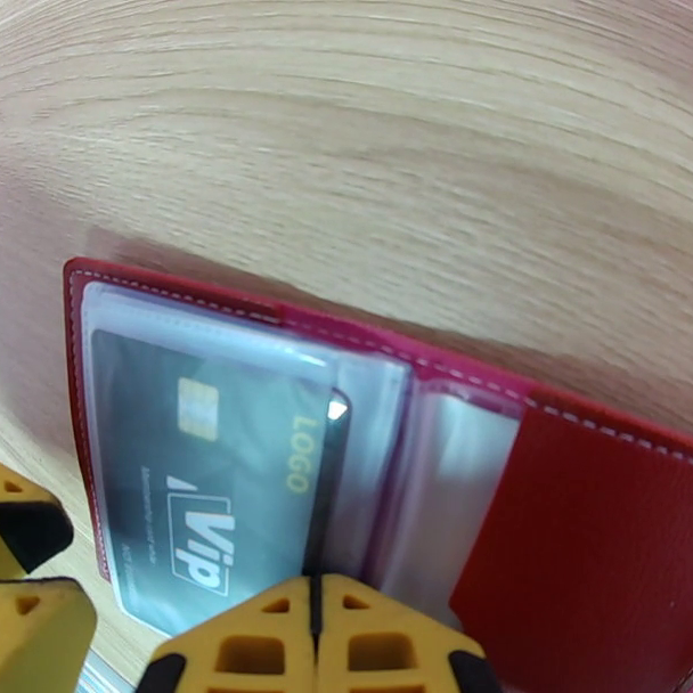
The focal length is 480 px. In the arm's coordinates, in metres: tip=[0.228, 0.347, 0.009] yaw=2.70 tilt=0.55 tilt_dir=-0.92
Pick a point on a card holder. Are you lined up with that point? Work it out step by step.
Card holder: pixel (512, 506)
Going straight down, the gripper lands at: (335, 581)
Gap right in the picture ≈ 0.034 m
Gap up in the picture ≈ 0.029 m
Picture right, in the arm's axes = (cos(yaw), sin(yaw)) = (cos(2.70), sin(2.70)) = (-0.904, 0.427)
Picture up, in the arm's axes = (-sin(yaw), cos(yaw)) = (-0.427, -0.904)
Move = gap right × picture right + gap up × picture up = 0.034 × (-0.904, 0.427) + 0.029 × (-0.427, -0.904) = (-0.043, -0.012) m
New position = tip + move = (0.228, 0.347) + (-0.043, -0.012) = (0.185, 0.335) m
Distance to move = √((-0.043)² + (-0.012)²) = 0.045 m
Lined up (within 0.02 m)? 0.045 ≥ 0.02, so no
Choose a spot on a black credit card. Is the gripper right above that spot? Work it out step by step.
Black credit card: pixel (220, 450)
Going straight down, the gripper lands at: (335, 581)
Gap right in the picture ≈ -0.018 m
Gap up in the picture ≈ 0.031 m
Picture right, in the arm's axes = (cos(yaw), sin(yaw)) = (cos(2.70), sin(2.70)) = (-0.904, 0.427)
Picture up, in the arm's axes = (-sin(yaw), cos(yaw)) = (-0.427, -0.904)
Move = gap right × picture right + gap up × picture up = -0.018 × (-0.904, 0.427) + 0.031 × (-0.427, -0.904) = (0.003, -0.036) m
New position = tip + move = (0.228, 0.347) + (0.003, -0.036) = (0.231, 0.311) m
Distance to move = √(0.003² + (-0.036)²) = 0.036 m
Lined up (within 0.02 m)? 0.036 ≥ 0.02, so no
